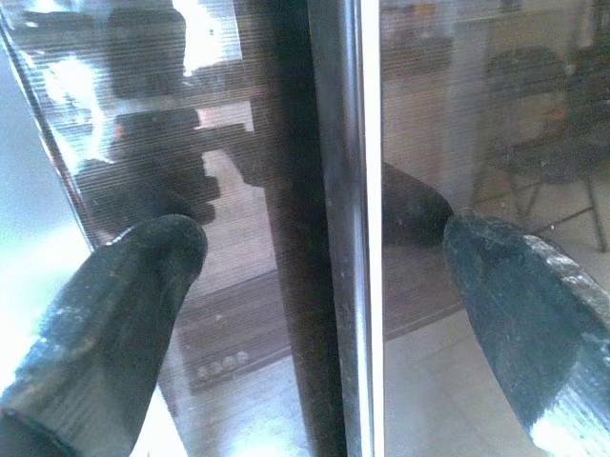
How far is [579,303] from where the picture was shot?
0.062 m

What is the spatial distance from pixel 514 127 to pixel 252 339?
101mm

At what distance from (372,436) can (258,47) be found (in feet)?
0.441

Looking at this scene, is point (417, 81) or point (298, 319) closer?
point (417, 81)

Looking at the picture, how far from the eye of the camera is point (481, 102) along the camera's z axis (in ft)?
0.330

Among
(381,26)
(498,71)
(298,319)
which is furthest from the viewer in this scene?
(298,319)

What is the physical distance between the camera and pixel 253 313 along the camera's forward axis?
12.2cm

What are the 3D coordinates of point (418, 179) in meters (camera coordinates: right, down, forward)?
(0.028, -0.011, 0.096)

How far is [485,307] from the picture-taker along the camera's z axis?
83 millimetres

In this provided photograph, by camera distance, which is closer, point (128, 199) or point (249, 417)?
point (128, 199)

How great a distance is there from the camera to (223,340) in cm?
12.2

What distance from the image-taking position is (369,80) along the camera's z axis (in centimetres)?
8.5

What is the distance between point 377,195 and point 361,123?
0.018 meters

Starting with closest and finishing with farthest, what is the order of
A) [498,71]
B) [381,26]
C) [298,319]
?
[381,26] → [498,71] → [298,319]

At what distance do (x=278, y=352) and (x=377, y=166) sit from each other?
7.9cm

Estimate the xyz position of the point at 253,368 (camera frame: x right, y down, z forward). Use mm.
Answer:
(-18, 50, 133)

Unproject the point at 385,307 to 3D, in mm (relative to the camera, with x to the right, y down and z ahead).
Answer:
(21, 23, 104)

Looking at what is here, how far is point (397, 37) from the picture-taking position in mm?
86

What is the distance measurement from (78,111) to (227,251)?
0.049 meters

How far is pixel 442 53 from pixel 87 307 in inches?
3.72

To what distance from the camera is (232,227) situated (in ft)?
0.342

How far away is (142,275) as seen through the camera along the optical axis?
90 mm
